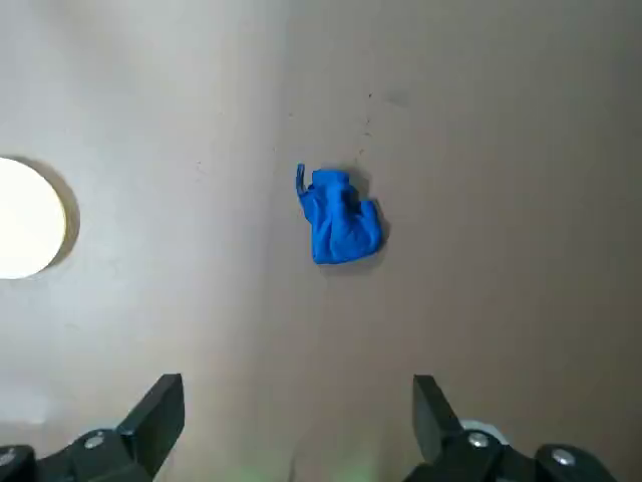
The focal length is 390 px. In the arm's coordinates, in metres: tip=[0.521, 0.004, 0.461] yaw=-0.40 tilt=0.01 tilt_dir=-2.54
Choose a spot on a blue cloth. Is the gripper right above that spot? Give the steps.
Blue cloth: pixel (346, 228)
Spot straight below the gripper: (319, 242)
Error right in the image ≈ 0.040 m
Error up in the image ≈ 0.022 m
Image right, in the arm's axes = (cos(yaw), sin(yaw)) = (cos(-0.40), sin(-0.40)) = (0.921, -0.389)
Image up, in the arm's axes = (-sin(yaw), cos(yaw)) = (0.389, 0.921)
Move = error right × image right + error up × image up = 0.040 × (0.921, -0.389) + 0.022 × (0.389, 0.921) = (0.045, 0.005) m
Goal = tip + move = (0.521, 0.004) + (0.045, 0.005) = (0.566, 0.009) m
Distance to move = √(0.045² + 0.005²) = 0.045 m
Lined up (within 0.02 m)? 0.045 ≥ 0.02, so no
